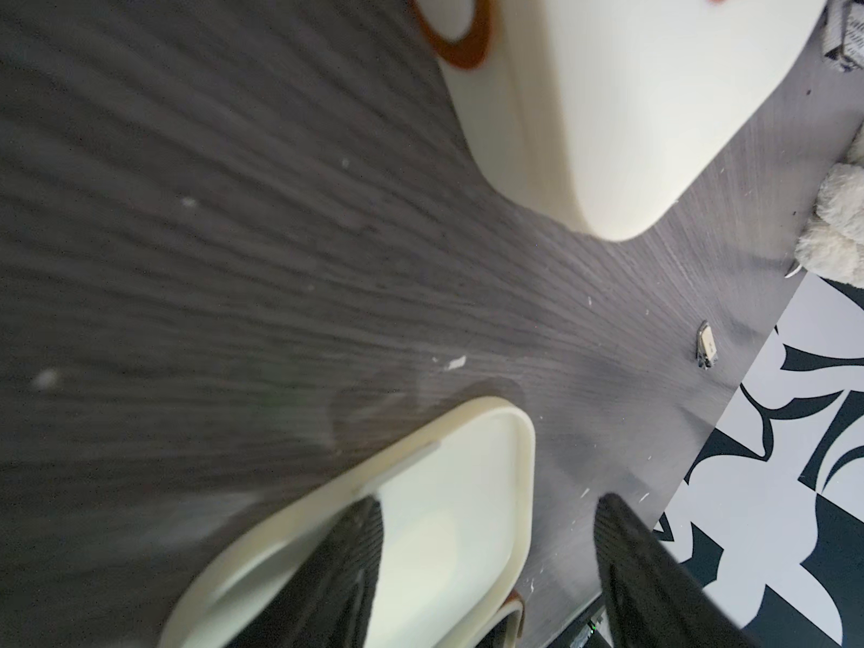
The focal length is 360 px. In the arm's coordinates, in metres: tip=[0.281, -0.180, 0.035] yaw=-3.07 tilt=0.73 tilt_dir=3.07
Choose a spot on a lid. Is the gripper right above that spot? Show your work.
Lid: at (446, 477)
Spot straight below the gripper: (440, 471)
Offset right in the image ~ 0.002 m
Offset up in the image ~ -0.004 m
Image right, in the arm's axes = (cos(yaw), sin(yaw)) = (cos(-3.07), sin(-3.07)) = (-0.997, -0.072)
Image up, in the arm's axes = (-sin(yaw), cos(yaw)) = (0.072, -0.997)
Move = offset right * image right + offset up * image up = 0.002 * (-0.997, -0.072) + (-0.004) * (0.072, -0.997) = (-0.002, 0.004) m
Goal = tip + move = (0.281, -0.180) + (-0.002, 0.004) = (0.279, -0.176) m
Length of the move = sqrt((-0.002)**2 + 0.004**2) = 0.004 m
Lined up (within 0.02 m)? 0.004 < 0.02, so yes
